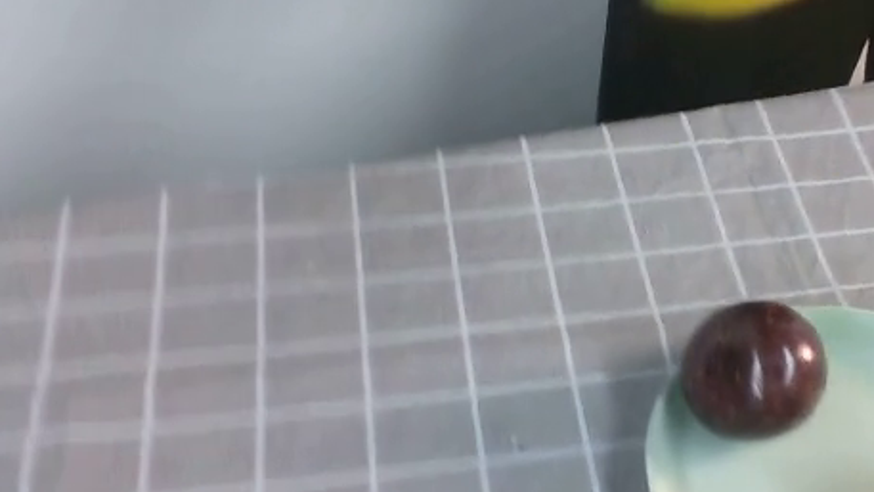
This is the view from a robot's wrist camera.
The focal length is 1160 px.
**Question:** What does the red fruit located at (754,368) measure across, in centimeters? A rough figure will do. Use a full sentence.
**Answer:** Edge to edge, the red fruit located at (754,368) spans 7 cm.

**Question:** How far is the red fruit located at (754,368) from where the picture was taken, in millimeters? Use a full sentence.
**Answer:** In this image, the depth of the red fruit located at (754,368) is roughly 511 mm.

